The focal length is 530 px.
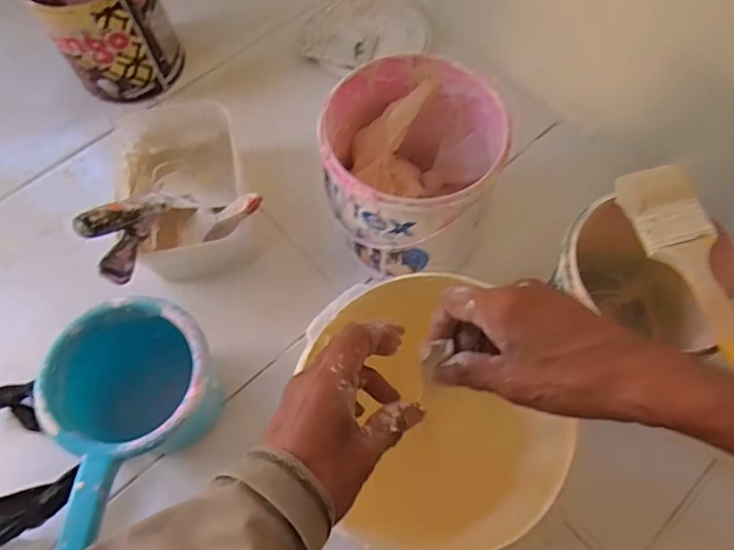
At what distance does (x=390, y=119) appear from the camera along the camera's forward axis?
0.56 m

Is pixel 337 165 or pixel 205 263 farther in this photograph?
pixel 205 263

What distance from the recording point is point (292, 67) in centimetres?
78.7

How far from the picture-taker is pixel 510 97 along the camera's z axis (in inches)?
30.02

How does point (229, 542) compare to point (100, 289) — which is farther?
point (100, 289)

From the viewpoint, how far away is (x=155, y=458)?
57.5cm

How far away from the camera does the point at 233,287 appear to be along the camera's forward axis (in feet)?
2.33

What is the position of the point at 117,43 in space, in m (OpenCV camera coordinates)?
(-0.314, -0.292, 0.687)

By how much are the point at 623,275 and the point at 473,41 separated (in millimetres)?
419

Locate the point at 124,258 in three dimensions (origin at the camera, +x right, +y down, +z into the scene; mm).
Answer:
(-239, -17, 538)

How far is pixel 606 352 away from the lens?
10.18 inches

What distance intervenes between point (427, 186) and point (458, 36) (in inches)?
11.54

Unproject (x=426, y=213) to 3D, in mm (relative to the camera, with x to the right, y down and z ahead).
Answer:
(55, -56, 478)

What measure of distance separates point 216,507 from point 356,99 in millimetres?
431

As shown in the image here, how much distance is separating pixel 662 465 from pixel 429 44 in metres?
0.65

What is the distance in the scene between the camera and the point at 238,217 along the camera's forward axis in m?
0.57

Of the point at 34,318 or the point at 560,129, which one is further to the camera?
the point at 560,129

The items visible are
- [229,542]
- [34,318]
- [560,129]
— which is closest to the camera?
[229,542]

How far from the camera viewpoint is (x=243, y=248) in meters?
0.63

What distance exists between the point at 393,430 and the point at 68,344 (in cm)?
34.6

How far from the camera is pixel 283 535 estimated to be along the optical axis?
24.4 cm

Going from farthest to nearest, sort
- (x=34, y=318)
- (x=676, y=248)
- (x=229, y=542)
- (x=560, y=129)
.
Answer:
(x=560, y=129)
(x=34, y=318)
(x=676, y=248)
(x=229, y=542)

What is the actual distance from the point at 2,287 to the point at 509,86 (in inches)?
28.01
